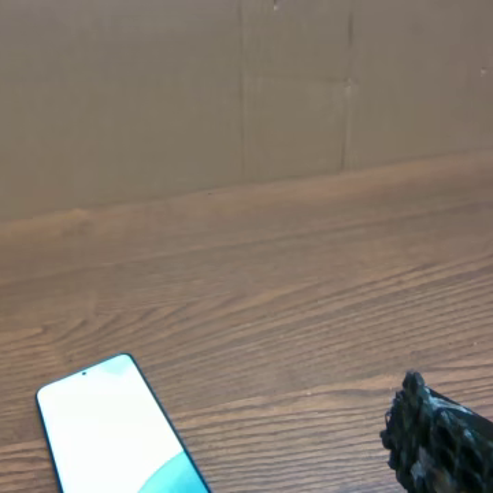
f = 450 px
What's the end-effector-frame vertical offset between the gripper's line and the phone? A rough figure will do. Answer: 160 mm down
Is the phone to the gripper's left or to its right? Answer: left
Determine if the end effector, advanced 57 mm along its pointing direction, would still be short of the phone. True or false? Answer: true
